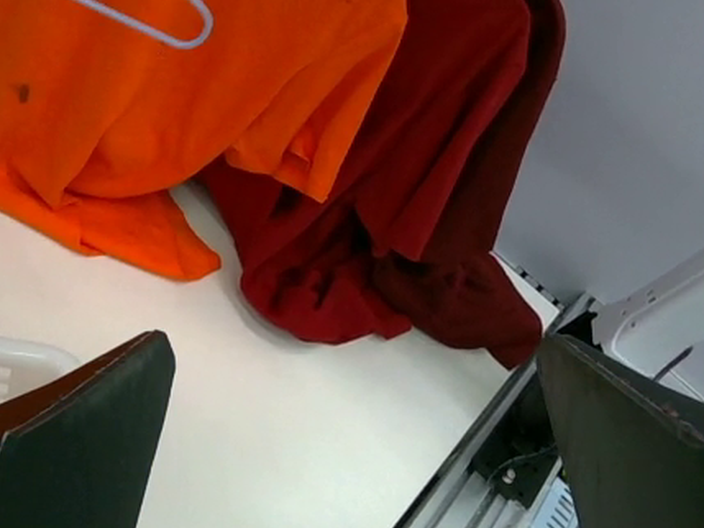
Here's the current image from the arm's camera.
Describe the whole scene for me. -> Orange and dark red fabric is bunched up on a white surface, with part of a white, wire-like loop over the orange piece. Two dark gripper fingers reach in from the lower left and lower right. A metal rail and some white equipment are at the right, next to a pale grey panel.
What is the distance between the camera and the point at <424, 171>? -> About 55.1 centimetres from the camera.
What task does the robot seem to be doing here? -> It seems to be handling or sorting pieces of clothing on a white table.
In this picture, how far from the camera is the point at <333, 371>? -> The depth is 63.9 centimetres.
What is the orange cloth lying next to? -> Dark red cloth
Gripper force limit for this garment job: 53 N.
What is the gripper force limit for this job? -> The gripper force limit is 53 N.
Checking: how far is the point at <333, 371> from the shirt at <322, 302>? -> I'd say 7.0 centimetres.
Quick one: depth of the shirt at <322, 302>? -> 63.3 centimetres from the camera.
